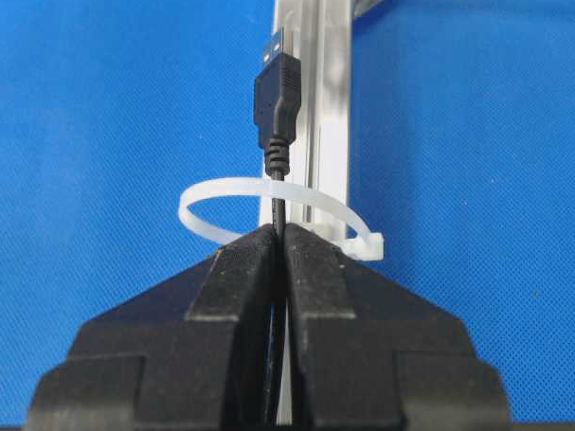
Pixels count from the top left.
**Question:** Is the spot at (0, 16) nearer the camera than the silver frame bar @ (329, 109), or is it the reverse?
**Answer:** silver frame bar @ (329, 109)

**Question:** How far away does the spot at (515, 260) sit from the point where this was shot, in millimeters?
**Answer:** 224

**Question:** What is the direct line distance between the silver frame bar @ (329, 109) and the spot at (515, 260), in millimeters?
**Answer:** 88

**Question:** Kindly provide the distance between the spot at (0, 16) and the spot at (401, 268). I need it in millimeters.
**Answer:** 207

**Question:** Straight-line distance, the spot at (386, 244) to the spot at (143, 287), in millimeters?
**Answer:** 89

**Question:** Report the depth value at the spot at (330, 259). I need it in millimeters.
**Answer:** 119

